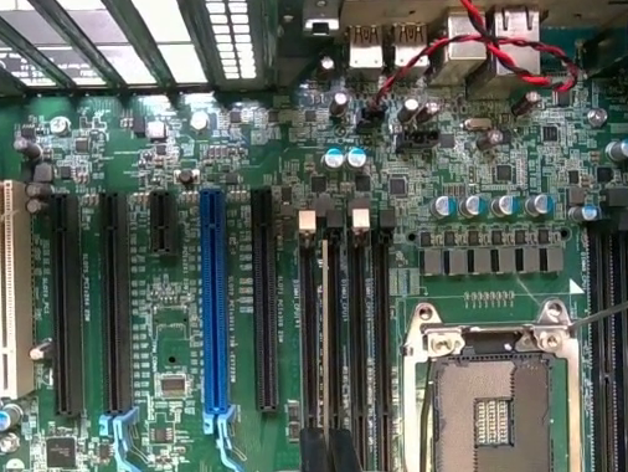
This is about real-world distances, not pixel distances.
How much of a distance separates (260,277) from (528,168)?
4.90 inches

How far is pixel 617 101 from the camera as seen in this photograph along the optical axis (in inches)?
8.71

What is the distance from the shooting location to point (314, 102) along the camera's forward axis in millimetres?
212

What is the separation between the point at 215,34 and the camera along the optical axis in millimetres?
158

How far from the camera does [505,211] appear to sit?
0.207 m

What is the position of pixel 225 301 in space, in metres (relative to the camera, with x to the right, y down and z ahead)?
(-0.037, 0.027, 0.200)

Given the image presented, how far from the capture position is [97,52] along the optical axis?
17.0cm

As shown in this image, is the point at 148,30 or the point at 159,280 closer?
the point at 148,30

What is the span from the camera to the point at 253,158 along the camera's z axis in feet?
0.684

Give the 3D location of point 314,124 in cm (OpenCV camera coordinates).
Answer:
(0.0, -4.7, 21.1)

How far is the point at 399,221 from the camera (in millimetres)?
211

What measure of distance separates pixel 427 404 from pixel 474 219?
8.1 cm

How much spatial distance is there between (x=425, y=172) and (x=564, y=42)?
7.8cm

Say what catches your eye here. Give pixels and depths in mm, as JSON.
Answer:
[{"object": "CPU socket", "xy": [493, 410], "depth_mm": 208}]

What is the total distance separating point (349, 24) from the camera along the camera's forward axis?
19.5cm

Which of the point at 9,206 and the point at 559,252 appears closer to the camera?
the point at 9,206

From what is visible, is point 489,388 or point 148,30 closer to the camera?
point 148,30

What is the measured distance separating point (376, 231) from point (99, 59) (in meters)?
0.125
